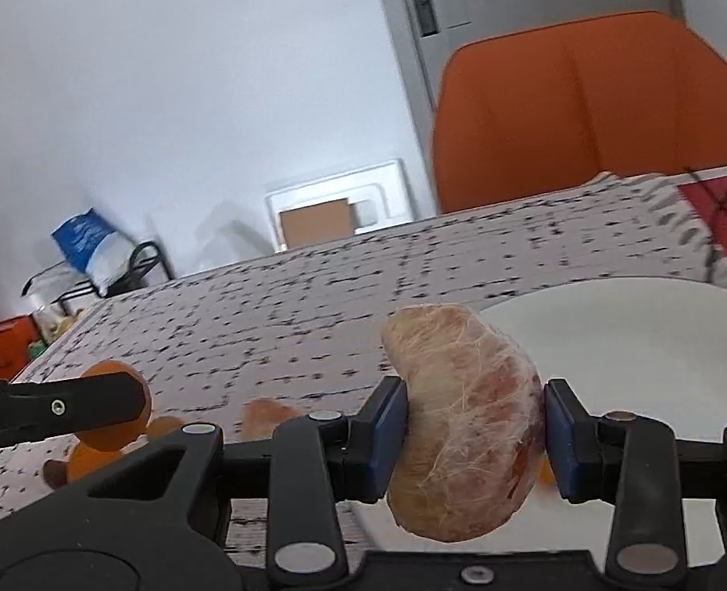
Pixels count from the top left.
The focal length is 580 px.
Looking at this photo, what's the depth of the spot at pixel (x=490, y=473)? No need to be exact.
~112 mm.
Which is closer to where the photo was taken from, the spot at pixel (x=118, y=352) or the spot at pixel (x=158, y=408)?
The spot at pixel (x=158, y=408).
Which object lies further away from the lens, the spot at pixel (x=725, y=172) or the spot at pixel (x=192, y=12)?
The spot at pixel (x=192, y=12).
please estimate depth for the spot at pixel (x=486, y=18)
No need to be exact.
~1540 mm.
How far does the camera sit from the spot at pixel (x=156, y=63)? No need to be exact.
~1771 mm.
Estimate how far the spot at pixel (x=158, y=408) lies from the spot at pixel (x=156, y=63) in the physical scene. No need to be exact.
~1704 mm.
How far is it from the spot at pixel (x=490, y=473) over to the spot at pixel (x=725, y=172)? No need to be exact.
~534 mm.
